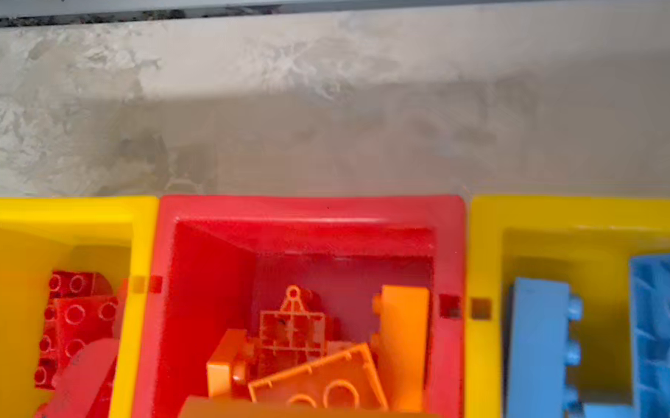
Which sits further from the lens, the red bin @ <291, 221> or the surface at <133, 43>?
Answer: surface at <133, 43>
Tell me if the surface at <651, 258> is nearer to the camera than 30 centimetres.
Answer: yes
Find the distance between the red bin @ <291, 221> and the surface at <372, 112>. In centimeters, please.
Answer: 10.6
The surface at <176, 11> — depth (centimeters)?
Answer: 34.5
